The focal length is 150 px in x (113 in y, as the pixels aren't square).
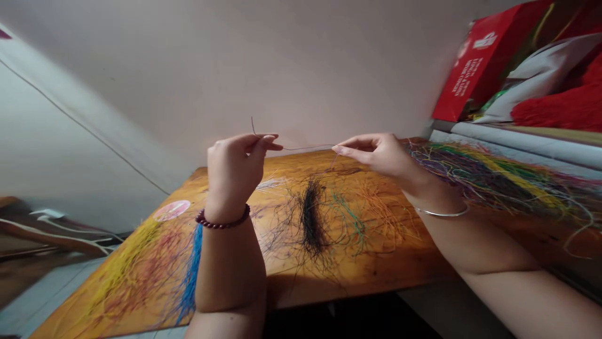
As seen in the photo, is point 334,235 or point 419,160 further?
point 419,160

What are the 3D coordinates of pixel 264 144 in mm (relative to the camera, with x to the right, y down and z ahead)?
(-56, -49, 202)

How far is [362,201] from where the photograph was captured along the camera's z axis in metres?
0.438

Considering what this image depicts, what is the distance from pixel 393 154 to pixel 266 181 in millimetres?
477

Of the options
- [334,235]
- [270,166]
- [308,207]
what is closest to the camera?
[334,235]

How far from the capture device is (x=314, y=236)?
1.159 feet

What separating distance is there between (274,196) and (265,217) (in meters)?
0.101

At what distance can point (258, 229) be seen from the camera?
1.300 ft

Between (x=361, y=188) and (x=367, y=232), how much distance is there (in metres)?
0.183

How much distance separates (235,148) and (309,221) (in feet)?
1.069

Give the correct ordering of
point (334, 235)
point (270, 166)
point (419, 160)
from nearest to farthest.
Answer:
point (334, 235) < point (419, 160) < point (270, 166)

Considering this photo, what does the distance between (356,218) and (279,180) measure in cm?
32.4

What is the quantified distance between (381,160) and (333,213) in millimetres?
275

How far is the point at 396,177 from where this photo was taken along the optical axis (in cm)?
19.9

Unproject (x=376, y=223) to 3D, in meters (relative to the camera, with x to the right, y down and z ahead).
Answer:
(0.175, 0.169, 0.366)

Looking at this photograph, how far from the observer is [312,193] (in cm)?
48.4

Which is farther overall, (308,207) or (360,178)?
(360,178)

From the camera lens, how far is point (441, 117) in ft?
2.298

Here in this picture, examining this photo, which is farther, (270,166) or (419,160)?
(270,166)

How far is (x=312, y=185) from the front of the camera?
1.704 ft

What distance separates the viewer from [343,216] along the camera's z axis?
0.397 metres

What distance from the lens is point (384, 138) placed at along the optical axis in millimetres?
208

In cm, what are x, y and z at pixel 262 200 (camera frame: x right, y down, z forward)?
(-14.6, 12.8, 50.1)
